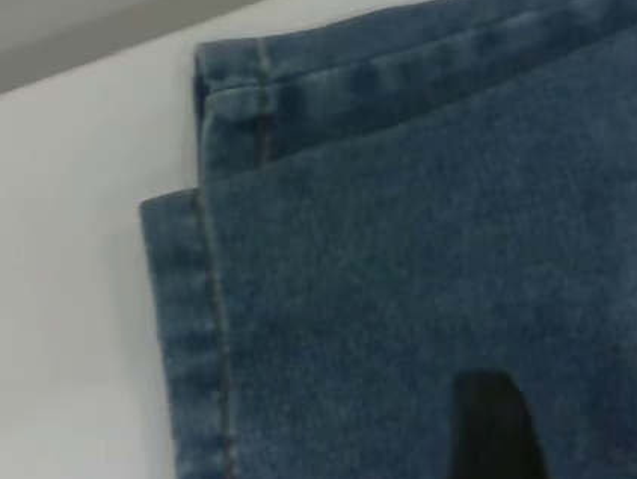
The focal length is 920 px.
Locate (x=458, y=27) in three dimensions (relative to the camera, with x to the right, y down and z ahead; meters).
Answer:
(0.042, -0.063, 0.275)

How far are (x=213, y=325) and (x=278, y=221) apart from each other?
0.034 m

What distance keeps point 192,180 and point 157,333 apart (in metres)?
0.046

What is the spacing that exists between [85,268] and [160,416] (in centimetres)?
4.8

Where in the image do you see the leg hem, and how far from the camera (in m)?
(206, 358), 0.253 m

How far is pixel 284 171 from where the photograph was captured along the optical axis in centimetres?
26.5

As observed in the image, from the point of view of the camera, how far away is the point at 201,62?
0.910 feet

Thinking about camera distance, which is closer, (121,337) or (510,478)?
(510,478)

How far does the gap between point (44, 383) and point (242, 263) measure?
0.063 m

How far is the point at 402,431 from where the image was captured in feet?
0.802

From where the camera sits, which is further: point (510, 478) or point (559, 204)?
point (559, 204)

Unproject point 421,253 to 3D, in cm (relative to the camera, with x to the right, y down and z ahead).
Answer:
(2.9, 0.4, 25.4)

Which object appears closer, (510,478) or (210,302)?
(510,478)

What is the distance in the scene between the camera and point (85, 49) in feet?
0.938

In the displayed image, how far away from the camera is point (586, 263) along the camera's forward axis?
24.8cm

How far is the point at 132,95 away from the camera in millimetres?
279

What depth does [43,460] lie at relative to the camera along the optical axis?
0.829 feet

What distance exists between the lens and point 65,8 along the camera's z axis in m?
0.291
